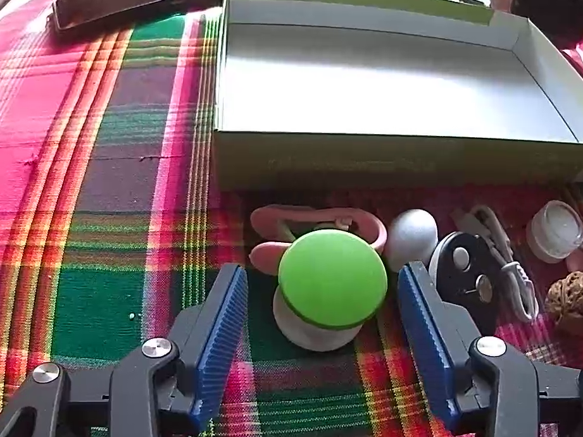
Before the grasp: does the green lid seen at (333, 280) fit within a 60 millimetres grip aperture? Yes
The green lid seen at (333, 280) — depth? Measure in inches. Around 4.5 inches
